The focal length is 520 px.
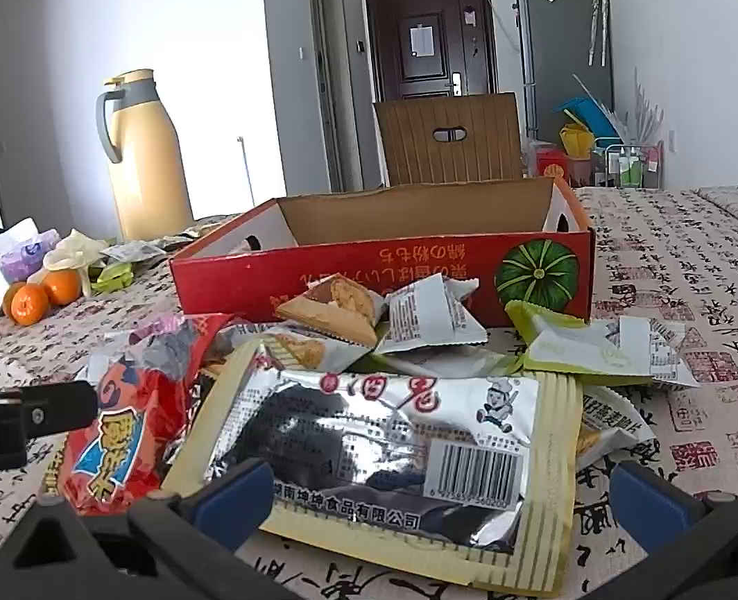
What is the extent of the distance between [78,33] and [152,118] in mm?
3135

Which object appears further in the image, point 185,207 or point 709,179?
point 709,179

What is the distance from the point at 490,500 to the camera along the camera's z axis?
6.73 inches

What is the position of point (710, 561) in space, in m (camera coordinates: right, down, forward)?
(0.049, 0.038, 0.056)

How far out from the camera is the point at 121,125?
78.1cm

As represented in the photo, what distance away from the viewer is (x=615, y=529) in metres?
0.174

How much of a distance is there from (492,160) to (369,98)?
3566 mm

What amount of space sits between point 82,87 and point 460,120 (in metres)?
3.021

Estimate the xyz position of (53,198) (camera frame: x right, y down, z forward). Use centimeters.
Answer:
(-246.6, -81.8, 341.9)

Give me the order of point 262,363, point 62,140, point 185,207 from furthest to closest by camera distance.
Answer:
point 62,140
point 185,207
point 262,363

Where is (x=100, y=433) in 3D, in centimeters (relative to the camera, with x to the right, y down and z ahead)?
(-14.6, 6.7, 24.4)

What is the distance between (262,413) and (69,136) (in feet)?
12.775

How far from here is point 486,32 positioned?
4.284 m

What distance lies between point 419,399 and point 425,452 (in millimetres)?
21

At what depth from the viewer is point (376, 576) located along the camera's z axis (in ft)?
0.582

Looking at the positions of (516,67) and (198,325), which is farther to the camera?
(516,67)

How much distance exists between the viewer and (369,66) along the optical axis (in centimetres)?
455.1

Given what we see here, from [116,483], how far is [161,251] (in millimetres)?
555

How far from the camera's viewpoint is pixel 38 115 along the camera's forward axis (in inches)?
125.01

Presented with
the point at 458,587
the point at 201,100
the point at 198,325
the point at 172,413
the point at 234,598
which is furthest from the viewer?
the point at 201,100

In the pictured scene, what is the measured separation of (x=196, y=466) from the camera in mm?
218

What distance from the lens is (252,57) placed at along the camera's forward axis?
275.1 cm

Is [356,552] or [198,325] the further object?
[198,325]
